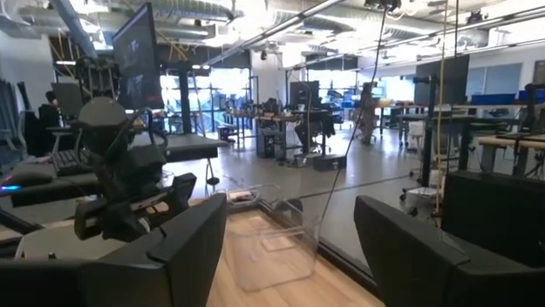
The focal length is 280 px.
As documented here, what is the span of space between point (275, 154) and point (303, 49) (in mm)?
2063

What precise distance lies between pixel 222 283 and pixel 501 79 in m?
5.979

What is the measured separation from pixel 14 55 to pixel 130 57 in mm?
4480

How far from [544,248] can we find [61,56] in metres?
6.078

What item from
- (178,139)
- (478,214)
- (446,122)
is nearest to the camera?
(178,139)

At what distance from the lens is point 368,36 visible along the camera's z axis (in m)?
5.141

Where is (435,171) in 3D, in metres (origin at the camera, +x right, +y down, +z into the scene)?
(1.744, 0.192, 3.025)

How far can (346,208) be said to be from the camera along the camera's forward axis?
3014 mm

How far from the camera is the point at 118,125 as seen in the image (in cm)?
39.5

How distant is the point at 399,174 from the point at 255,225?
3.881m

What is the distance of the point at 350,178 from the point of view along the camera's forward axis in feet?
13.318

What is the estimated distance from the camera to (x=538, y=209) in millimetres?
1741

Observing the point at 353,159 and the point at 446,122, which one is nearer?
the point at 446,122

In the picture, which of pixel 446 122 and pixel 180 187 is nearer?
pixel 180 187

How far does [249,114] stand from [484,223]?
392.8cm

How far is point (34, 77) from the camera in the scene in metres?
4.298

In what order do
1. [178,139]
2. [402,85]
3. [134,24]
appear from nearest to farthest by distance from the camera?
[134,24] < [178,139] < [402,85]

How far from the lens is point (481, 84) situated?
4961 millimetres

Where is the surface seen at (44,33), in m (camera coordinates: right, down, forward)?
(-3.526, -1.852, 4.314)

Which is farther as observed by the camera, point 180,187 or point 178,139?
point 178,139

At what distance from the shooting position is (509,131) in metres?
2.386

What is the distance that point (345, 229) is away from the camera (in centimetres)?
253.4

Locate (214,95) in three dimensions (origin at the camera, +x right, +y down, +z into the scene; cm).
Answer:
(-103.7, -104.4, 510.8)
